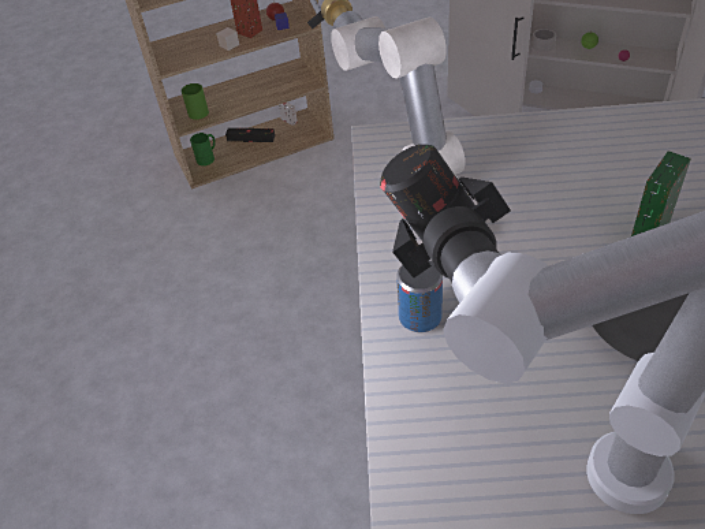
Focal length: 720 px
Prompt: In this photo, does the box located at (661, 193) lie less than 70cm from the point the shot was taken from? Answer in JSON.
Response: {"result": false}

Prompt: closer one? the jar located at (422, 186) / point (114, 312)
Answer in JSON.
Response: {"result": "jar located at (422, 186)"}

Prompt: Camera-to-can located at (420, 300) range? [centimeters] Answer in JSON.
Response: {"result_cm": 114.8}

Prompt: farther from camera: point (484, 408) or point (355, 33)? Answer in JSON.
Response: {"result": "point (355, 33)"}

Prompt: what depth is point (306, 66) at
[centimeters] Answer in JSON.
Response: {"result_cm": 287.6}

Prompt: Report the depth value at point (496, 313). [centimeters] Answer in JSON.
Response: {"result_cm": 63.4}

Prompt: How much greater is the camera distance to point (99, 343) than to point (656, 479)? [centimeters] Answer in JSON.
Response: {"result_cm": 134.7}

